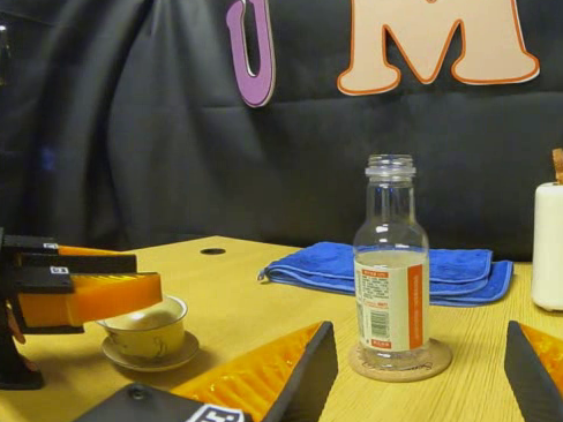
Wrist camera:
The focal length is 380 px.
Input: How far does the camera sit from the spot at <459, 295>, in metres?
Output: ~0.408 m
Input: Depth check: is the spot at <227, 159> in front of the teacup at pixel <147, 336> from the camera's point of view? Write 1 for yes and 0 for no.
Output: 0
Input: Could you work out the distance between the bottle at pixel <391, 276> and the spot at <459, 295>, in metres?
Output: ~0.214 m
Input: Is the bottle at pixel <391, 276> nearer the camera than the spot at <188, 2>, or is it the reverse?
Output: the bottle at pixel <391, 276>
